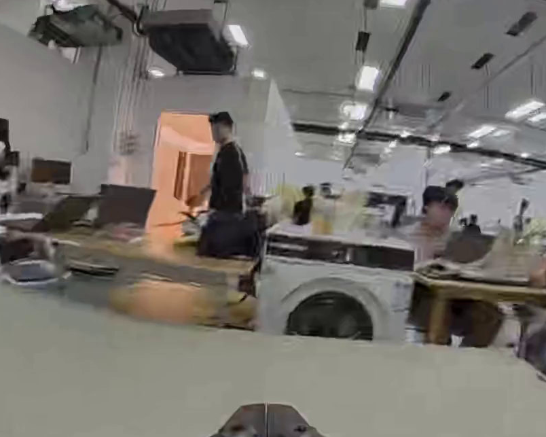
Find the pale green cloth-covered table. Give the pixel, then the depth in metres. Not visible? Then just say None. <49, 393>, 0.6m
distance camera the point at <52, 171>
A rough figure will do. About 5.1m
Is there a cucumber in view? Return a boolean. False
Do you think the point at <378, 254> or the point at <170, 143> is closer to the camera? The point at <378, 254>
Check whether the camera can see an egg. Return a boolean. False
